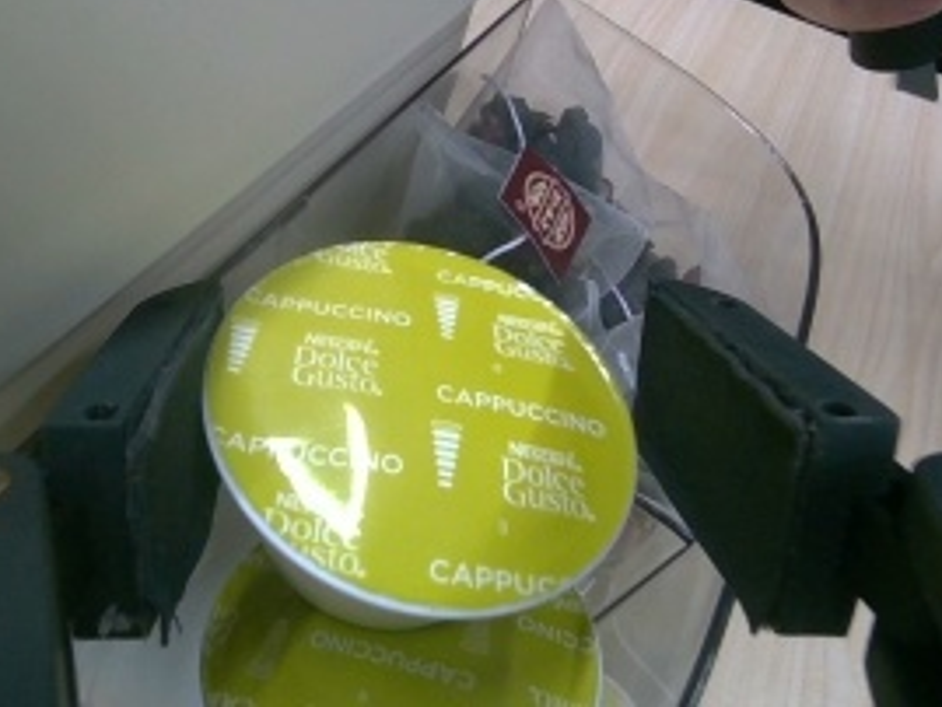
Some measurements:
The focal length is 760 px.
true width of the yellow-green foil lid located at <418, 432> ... 4.6 centimetres
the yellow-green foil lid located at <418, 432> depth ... 7.6 centimetres
